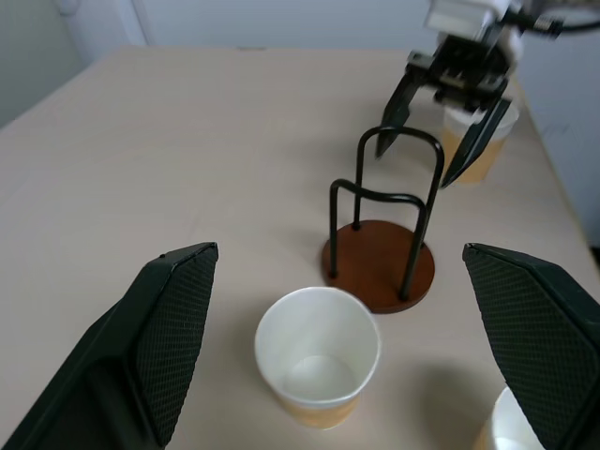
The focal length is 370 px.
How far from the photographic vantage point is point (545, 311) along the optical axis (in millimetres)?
69

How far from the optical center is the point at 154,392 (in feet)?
0.215

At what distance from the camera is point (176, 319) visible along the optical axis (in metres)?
0.074

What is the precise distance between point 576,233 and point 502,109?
7.87 inches

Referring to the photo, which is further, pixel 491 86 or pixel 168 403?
pixel 491 86

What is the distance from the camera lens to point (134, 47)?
2.556ft

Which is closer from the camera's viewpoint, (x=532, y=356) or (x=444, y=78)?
(x=532, y=356)

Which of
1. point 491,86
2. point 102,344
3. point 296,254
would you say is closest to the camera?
point 102,344

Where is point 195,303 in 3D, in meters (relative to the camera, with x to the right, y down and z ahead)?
(-0.024, 0.018, 0.086)

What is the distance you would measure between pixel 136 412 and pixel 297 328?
22.4 centimetres

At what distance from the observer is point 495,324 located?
0.290 feet

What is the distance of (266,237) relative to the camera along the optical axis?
14.73 inches

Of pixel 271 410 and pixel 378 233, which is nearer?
pixel 271 410

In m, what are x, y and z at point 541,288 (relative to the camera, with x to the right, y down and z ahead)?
(0.046, 0.012, 0.070)

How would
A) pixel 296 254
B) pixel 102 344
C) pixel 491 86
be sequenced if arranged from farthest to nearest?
pixel 296 254
pixel 491 86
pixel 102 344

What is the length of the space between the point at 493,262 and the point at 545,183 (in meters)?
0.418

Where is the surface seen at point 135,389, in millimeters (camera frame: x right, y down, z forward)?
(-27, 27, 61)

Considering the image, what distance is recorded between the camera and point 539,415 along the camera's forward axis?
7.1 centimetres

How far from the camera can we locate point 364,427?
25.3cm

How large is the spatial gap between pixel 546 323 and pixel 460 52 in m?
0.246

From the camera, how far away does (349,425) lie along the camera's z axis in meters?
0.255

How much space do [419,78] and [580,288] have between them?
0.266 m
